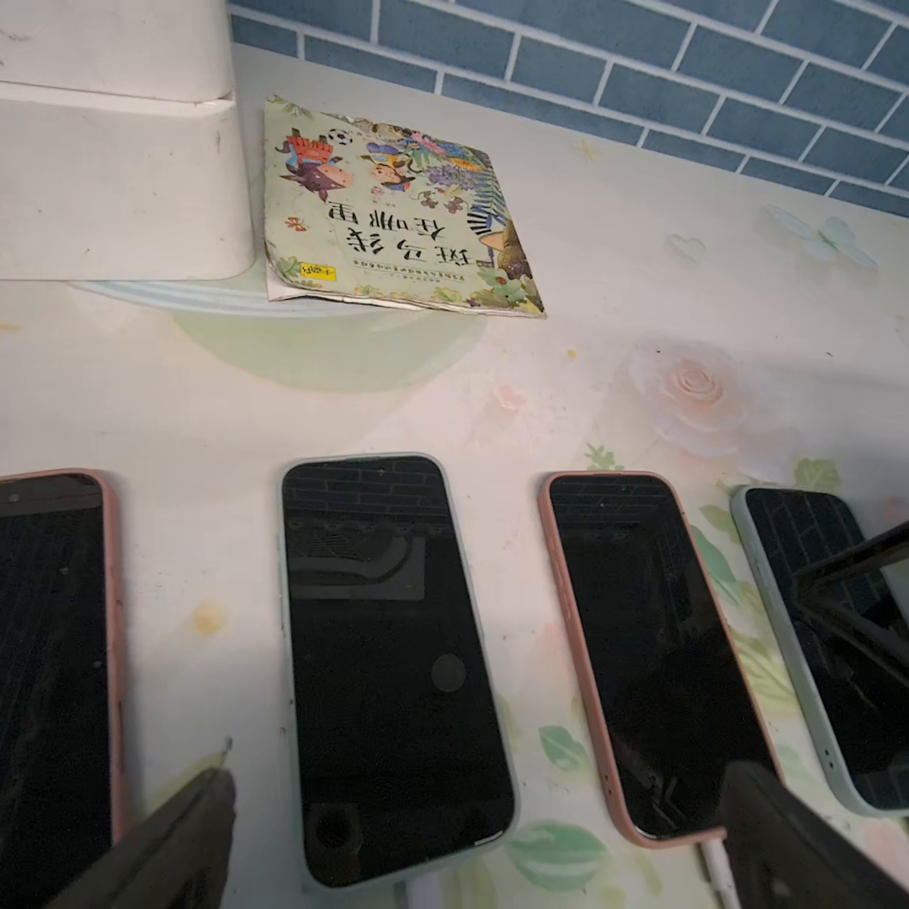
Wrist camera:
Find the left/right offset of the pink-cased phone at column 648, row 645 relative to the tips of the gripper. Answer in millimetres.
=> 73 right
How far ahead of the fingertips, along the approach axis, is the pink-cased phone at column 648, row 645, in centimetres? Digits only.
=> 10.2
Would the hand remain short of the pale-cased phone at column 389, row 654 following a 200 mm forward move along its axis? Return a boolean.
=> False
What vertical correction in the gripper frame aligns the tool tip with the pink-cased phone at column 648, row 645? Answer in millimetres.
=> 66 down
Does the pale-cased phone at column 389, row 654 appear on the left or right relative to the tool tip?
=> left
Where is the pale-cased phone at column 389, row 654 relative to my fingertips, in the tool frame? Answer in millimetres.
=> 33 left / 50 down / 81 forward
